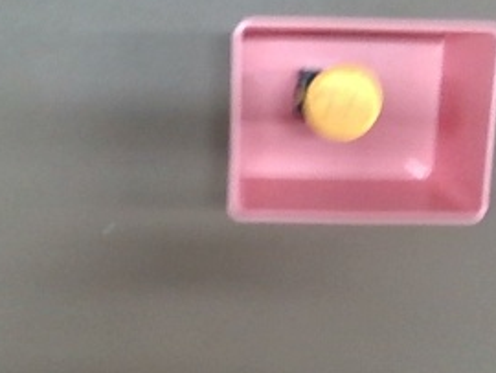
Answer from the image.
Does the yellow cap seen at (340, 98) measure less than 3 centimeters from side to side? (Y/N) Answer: N
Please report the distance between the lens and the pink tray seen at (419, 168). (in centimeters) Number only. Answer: 46.1
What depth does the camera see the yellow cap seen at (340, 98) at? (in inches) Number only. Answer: 14.5
